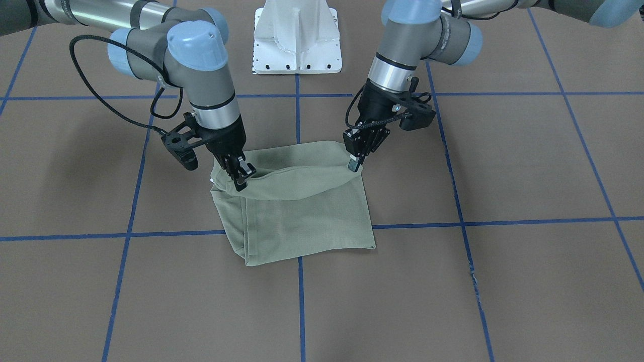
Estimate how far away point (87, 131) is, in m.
0.917
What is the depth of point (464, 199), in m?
0.885
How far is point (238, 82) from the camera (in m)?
1.011
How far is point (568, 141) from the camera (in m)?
0.971
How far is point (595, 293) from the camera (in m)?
0.800
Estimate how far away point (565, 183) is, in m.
0.918
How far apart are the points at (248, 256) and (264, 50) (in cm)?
62.6
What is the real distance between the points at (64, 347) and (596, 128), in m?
1.437
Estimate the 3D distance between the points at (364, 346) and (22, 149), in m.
0.968
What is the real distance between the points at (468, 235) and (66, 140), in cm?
105.4
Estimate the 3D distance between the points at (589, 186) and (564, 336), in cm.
40.6
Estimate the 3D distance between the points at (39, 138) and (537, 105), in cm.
137.6
